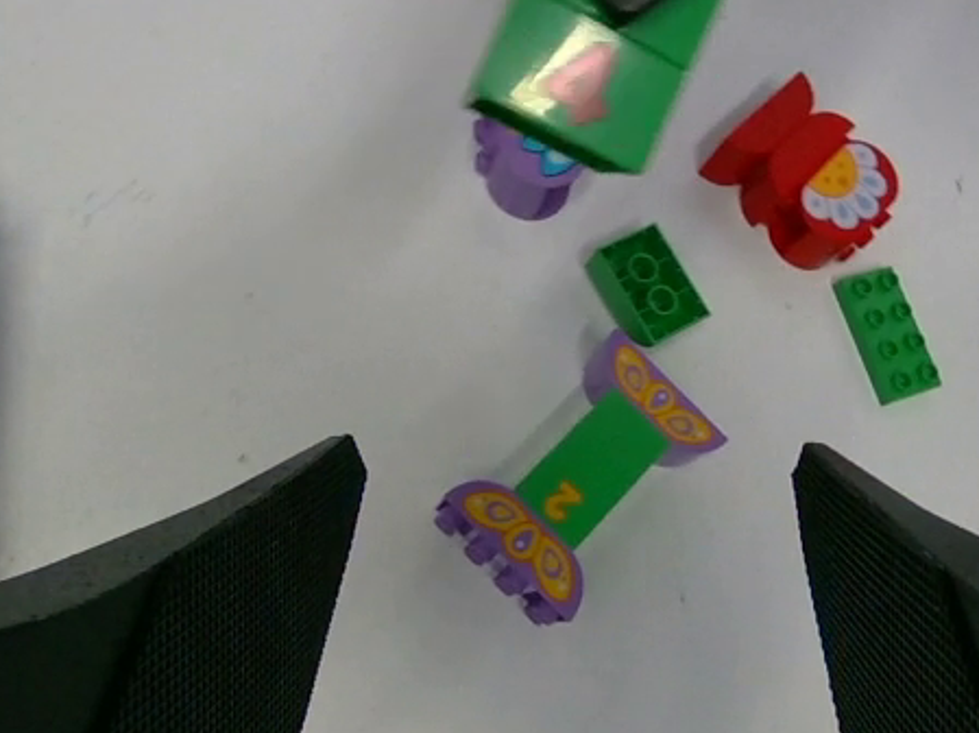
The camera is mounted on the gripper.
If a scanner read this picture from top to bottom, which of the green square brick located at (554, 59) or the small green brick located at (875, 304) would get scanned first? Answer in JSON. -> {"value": "the green square brick"}
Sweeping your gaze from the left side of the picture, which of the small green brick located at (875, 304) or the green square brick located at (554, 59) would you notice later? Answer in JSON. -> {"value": "the small green brick"}
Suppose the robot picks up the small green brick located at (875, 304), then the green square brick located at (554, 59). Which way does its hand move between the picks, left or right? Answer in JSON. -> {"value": "left"}
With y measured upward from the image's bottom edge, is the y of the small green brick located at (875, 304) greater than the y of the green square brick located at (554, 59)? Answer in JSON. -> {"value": "no"}
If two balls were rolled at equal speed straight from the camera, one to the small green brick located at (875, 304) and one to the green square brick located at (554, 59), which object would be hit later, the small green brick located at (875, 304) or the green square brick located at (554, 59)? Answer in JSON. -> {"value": "the small green brick"}
